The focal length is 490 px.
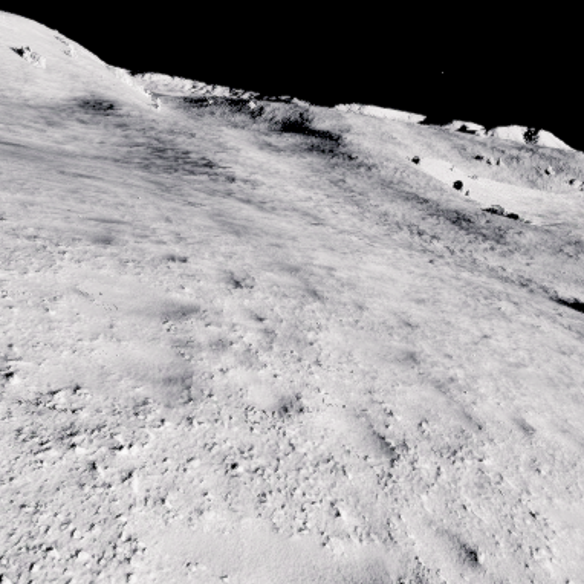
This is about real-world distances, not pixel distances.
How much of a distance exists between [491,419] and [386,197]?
7922 cm

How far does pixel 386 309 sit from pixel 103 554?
370 inches

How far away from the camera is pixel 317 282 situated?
11242 mm

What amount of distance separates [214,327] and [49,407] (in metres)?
2.83

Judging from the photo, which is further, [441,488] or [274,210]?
[274,210]

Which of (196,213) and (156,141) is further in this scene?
(156,141)

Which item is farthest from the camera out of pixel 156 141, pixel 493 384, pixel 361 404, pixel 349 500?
pixel 156 141

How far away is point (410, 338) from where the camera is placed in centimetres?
960

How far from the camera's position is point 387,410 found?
5.93 metres

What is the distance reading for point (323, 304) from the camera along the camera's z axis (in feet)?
31.0

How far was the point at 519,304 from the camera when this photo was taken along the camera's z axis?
23.3 m

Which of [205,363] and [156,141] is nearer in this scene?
[205,363]

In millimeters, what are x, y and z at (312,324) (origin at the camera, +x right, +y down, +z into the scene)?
(303, 556, 7928)

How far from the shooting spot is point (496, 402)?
7.88m

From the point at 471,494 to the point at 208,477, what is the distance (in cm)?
282

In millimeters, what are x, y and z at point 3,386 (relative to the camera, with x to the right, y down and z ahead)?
(-2154, 691, 3364)

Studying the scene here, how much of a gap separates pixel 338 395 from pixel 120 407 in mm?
2851

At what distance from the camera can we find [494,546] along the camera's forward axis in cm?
409

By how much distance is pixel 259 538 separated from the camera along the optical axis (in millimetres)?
3018

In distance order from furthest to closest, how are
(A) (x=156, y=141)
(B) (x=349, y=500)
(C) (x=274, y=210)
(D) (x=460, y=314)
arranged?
(A) (x=156, y=141) → (C) (x=274, y=210) → (D) (x=460, y=314) → (B) (x=349, y=500)

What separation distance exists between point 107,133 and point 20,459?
7281 centimetres

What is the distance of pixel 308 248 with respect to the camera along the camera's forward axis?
15.6 meters

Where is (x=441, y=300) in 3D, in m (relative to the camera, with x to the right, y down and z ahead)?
(4.38, 0.36, 15.47)
